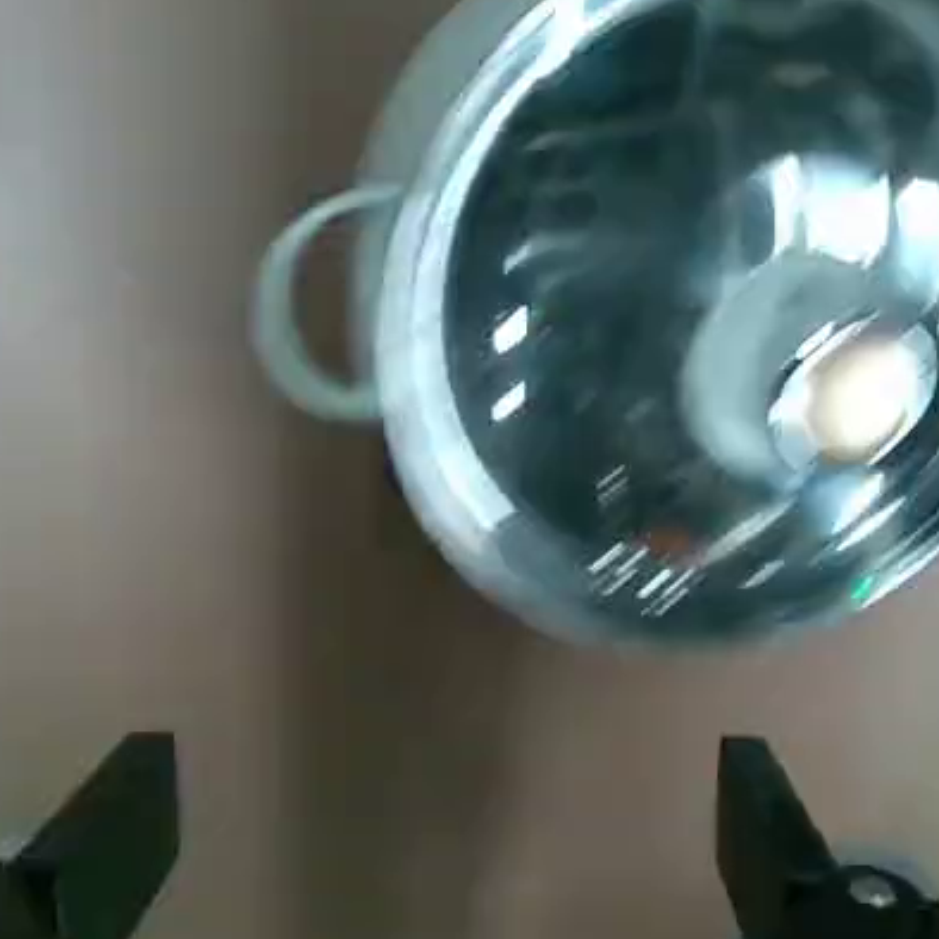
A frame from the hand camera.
**Question:** L/R offset to the pale knob at (x=852, y=394) from the tips? Roughly is fine.
**Answer:** right by 11 cm

**Question:** Distance of the pale knob at (x=852, y=394) from the lens? Roughly is fine.
**Answer:** 26 cm

**Question:** In this wrist-cam shot, should you move up or down to point straight at the pale knob at (x=852, y=394)?
**Answer:** up

